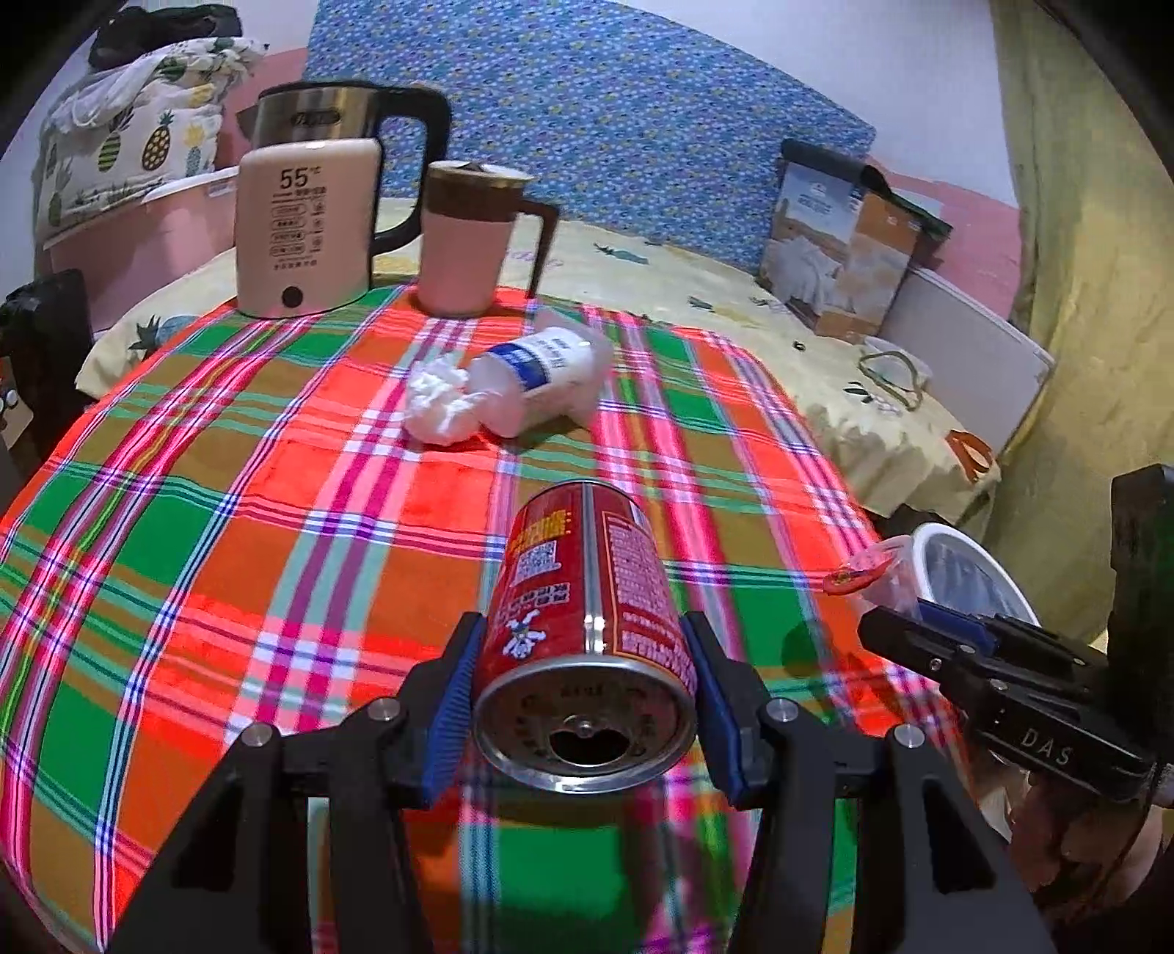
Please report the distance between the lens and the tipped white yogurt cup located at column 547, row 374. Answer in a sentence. The depth is 22.8 cm.
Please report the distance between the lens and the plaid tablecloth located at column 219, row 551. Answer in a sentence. The depth is 14.9 cm.
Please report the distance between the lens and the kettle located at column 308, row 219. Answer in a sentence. The depth is 26.4 cm.
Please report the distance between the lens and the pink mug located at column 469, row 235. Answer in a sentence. The depth is 31.5 cm.
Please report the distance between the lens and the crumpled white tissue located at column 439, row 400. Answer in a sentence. The depth is 21.3 cm.
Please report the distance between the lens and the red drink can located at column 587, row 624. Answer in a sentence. The depth is 8.6 cm.
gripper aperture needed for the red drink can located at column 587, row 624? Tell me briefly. About 4.4 cm.
